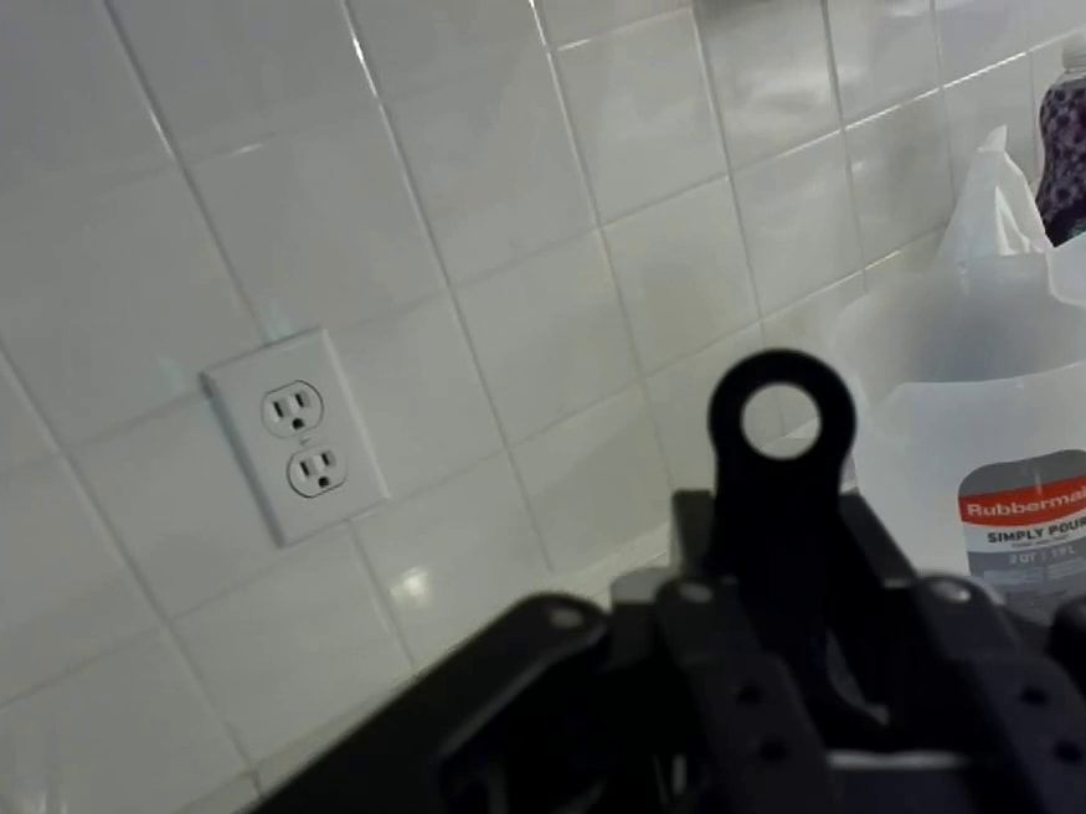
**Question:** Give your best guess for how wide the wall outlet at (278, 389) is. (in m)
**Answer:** 0.069 m

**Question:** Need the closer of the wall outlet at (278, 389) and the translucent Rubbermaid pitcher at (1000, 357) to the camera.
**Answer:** The translucent Rubbermaid pitcher

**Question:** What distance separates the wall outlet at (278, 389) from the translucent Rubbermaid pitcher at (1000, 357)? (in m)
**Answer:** 0.377 m

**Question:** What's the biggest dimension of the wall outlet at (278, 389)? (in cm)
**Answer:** 11.2 cm

